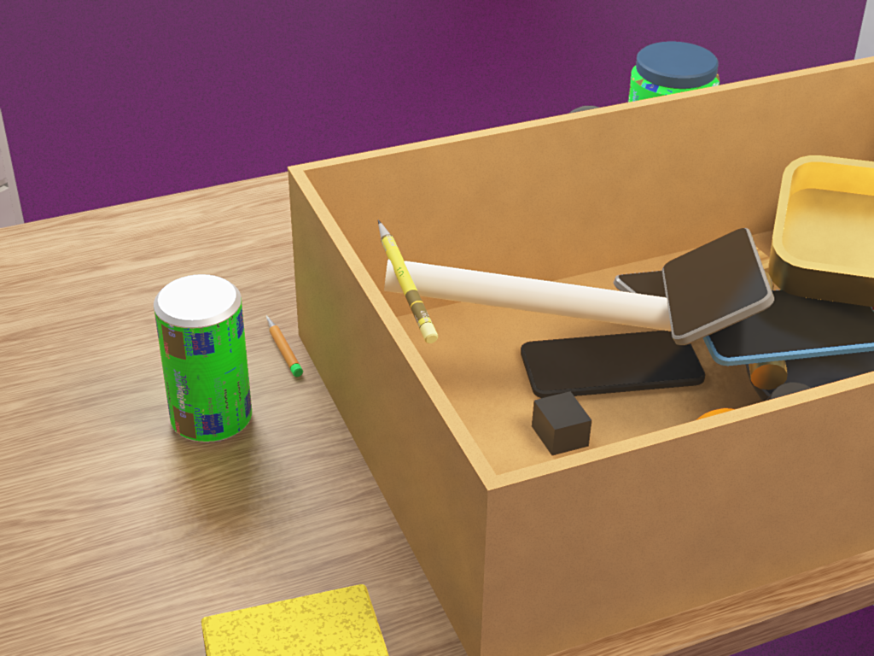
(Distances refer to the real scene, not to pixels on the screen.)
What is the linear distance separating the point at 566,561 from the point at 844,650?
3.629 ft

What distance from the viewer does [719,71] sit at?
3203mm

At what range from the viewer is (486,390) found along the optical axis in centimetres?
111.6

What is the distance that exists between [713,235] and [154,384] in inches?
21.58

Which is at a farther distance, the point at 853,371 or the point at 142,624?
the point at 853,371

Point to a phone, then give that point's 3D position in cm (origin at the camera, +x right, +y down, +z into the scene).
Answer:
(795, 331), at (27.0, 0.3, 100.8)

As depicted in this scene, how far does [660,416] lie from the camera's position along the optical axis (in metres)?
1.09

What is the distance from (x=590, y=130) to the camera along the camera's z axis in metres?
1.16

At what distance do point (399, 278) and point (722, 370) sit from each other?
30.9 centimetres

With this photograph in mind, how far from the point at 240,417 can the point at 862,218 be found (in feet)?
1.71

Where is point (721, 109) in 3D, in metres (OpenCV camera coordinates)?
(0.256, -0.196, 1.204)

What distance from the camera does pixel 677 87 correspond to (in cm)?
132.7

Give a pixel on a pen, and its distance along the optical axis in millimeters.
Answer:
[408, 286], 1005 millimeters

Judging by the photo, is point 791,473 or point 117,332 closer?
point 791,473

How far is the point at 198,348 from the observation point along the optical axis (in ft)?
3.29

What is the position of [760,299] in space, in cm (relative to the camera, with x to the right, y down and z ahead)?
(22.8, -2.0, 94.4)

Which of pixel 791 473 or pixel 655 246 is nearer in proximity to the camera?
pixel 791 473

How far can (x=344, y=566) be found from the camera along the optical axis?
0.96 metres

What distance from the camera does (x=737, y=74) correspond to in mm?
3190
